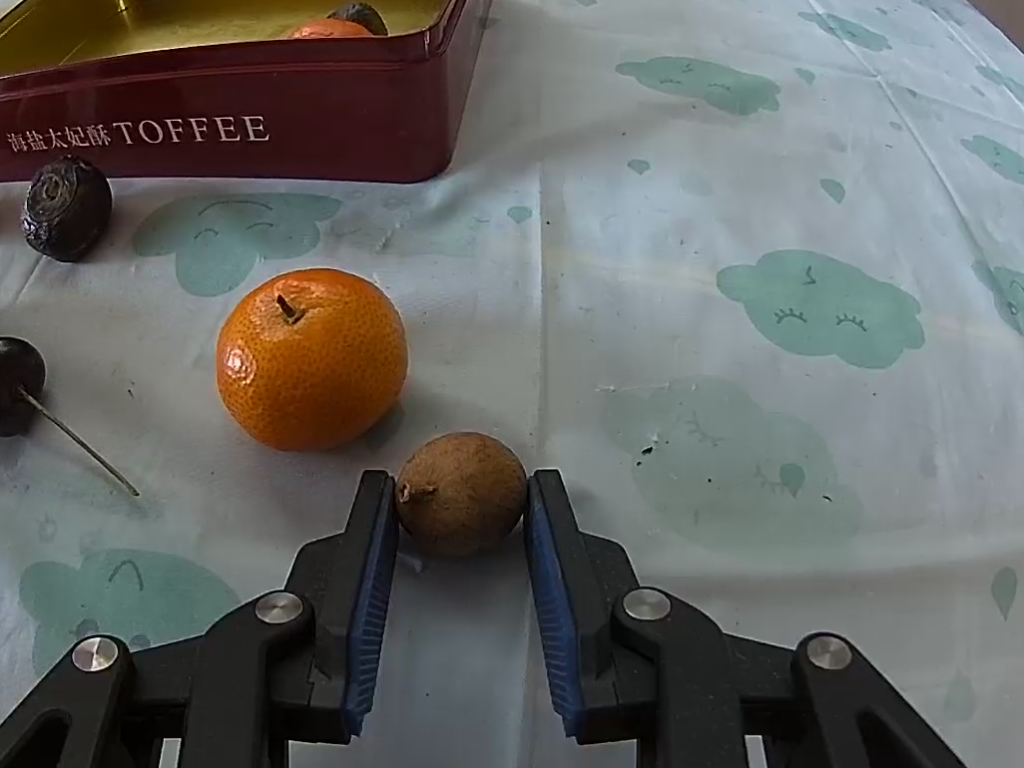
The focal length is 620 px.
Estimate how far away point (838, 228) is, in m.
0.18
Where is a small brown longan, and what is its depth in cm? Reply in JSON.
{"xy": [463, 493], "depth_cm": 10.9}
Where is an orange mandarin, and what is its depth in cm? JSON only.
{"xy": [311, 357], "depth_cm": 11.7}
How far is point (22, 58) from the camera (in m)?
0.24
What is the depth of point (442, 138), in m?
0.19
